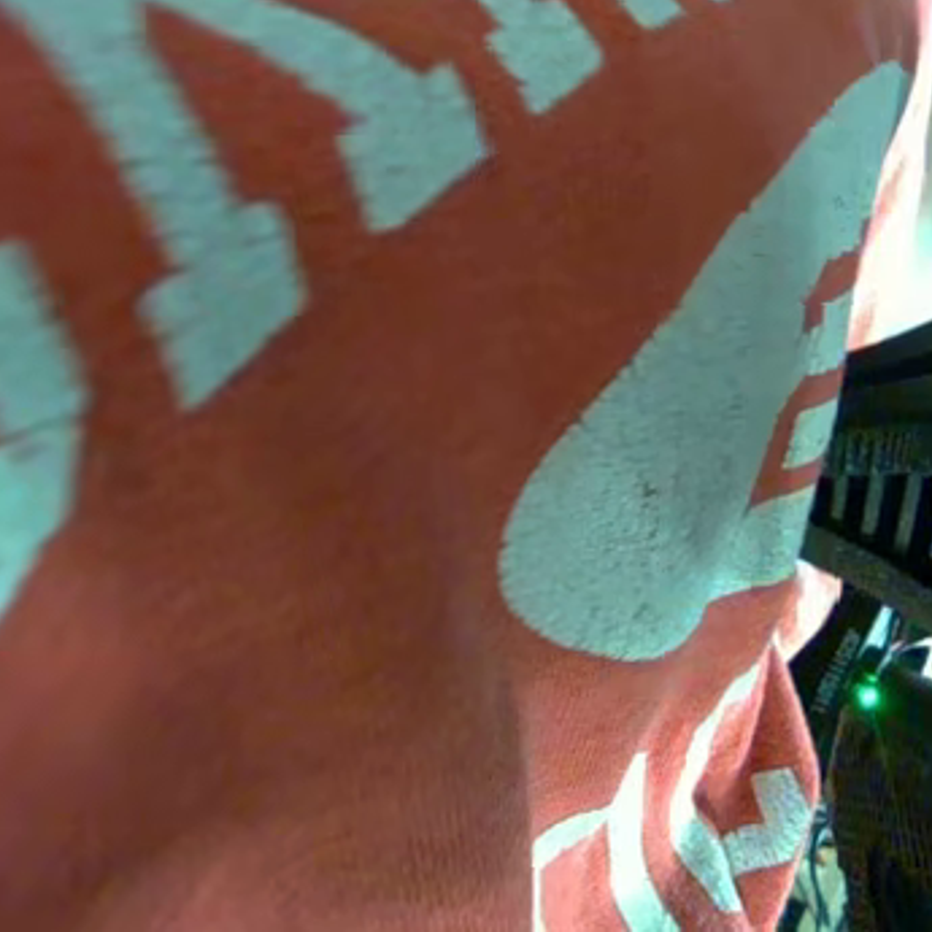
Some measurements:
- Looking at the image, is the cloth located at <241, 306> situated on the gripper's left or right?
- left
